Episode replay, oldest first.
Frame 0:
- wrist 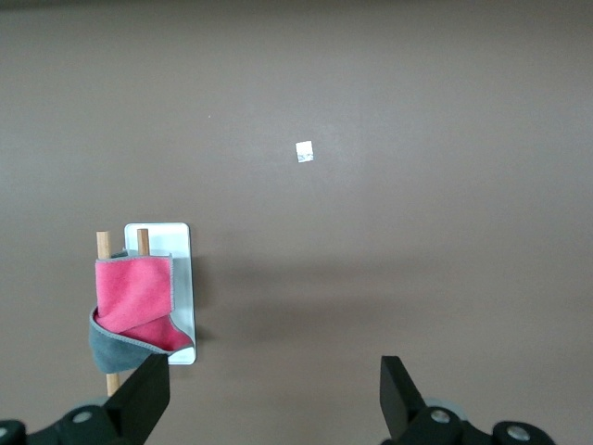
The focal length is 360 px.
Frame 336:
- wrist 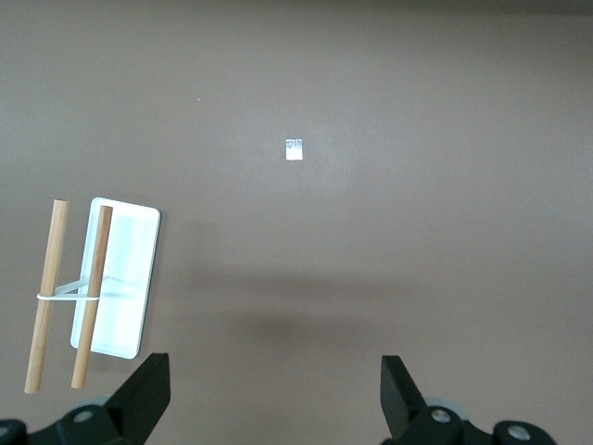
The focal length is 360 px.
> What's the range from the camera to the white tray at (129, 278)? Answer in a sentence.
It's roughly 55.0cm from the lens.
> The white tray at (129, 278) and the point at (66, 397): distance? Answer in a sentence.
My estimate is 22.3cm.
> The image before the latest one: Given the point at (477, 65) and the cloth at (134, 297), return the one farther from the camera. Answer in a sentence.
The point at (477, 65) is farther.
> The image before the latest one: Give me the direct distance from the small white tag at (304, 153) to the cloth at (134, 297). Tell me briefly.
roughly 32.3cm
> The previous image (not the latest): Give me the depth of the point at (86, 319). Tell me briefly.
Estimated at 60.8cm.
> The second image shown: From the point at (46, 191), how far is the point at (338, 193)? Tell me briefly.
Around 45.2cm, point to point.
